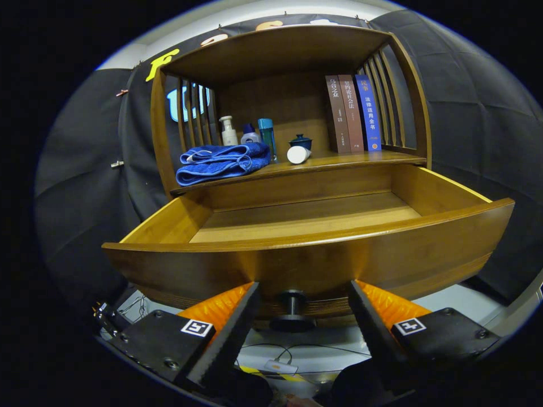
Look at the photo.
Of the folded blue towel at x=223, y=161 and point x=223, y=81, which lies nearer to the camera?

the folded blue towel at x=223, y=161

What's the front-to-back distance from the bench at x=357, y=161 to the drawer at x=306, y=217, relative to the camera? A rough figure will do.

80 millimeters

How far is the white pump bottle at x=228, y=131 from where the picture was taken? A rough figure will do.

517 millimeters

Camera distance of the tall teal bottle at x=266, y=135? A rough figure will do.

500 millimeters

